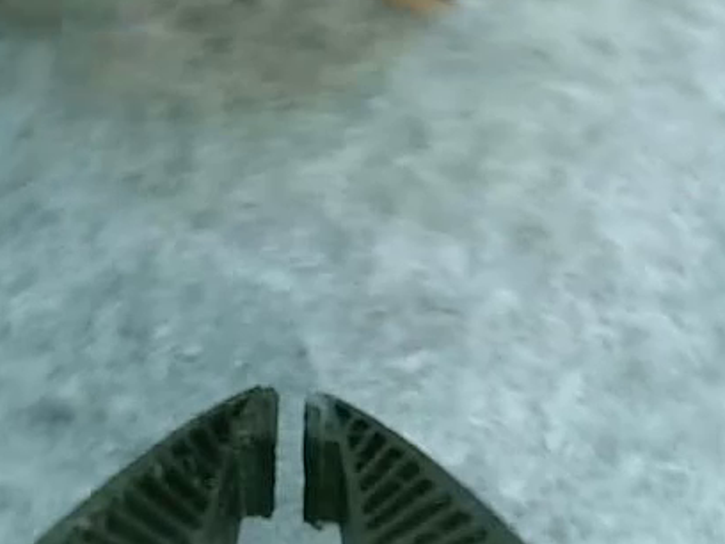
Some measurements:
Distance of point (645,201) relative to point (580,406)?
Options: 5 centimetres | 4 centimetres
4 centimetres
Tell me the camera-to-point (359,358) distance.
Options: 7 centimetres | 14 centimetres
14 centimetres
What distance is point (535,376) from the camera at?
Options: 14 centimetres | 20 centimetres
14 centimetres
